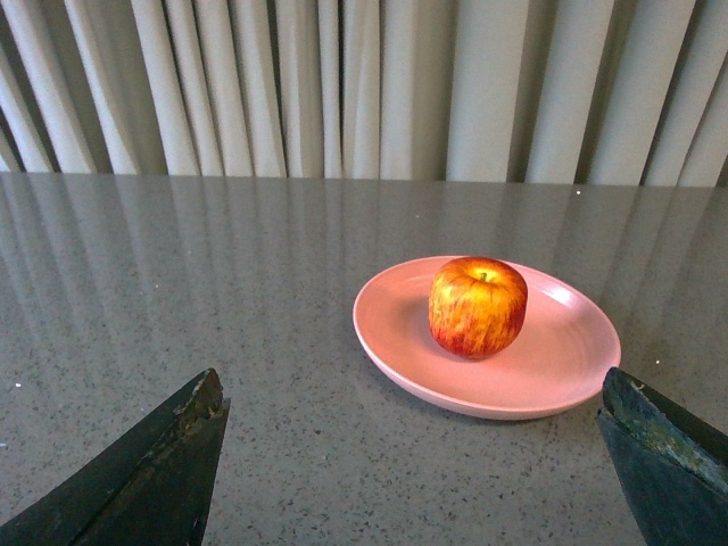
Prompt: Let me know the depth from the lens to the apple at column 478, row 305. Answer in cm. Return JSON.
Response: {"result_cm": 29.8}

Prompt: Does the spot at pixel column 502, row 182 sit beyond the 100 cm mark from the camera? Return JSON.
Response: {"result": false}

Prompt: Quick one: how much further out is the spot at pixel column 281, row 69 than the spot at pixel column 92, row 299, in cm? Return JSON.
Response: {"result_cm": 23.4}

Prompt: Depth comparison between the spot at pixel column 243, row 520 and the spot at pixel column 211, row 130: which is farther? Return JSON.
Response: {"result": "spot at pixel column 211, row 130"}

